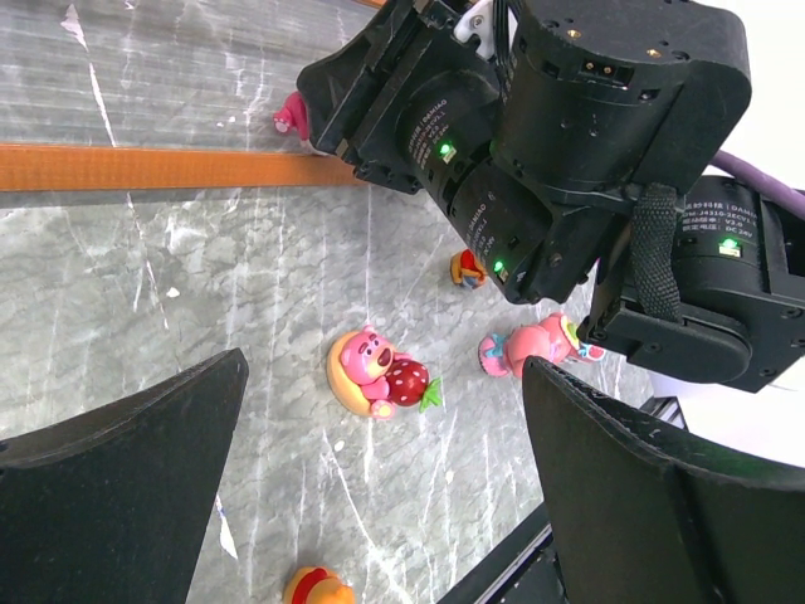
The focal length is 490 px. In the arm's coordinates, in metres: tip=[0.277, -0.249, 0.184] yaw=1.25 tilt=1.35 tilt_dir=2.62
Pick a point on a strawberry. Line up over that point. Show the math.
Strawberry: pixel (375, 373)
Spot straight below the gripper: (182, 422)
Offset right in the picture: about 0.103 m
Offset up in the picture: about 0.039 m
Picture right, in the arm's axes = (cos(yaw), sin(yaw)) = (cos(1.25), sin(1.25)) = (0.315, 0.949)
Picture up, in the arm's axes = (-sin(yaw), cos(yaw)) = (-0.949, 0.315)
Move = offset right * picture right + offset up * picture up = 0.103 * (0.315, 0.949) + 0.039 * (-0.949, 0.315) = (-0.005, 0.110) m
Goal = tip + move = (0.277, -0.249) + (-0.005, 0.110) = (0.272, -0.139) m
Distance to move = sqrt((-0.005)^2 + 0.110^2) = 0.110 m
Already lined up (within 0.02 m)? 0.110 >= 0.02, so no
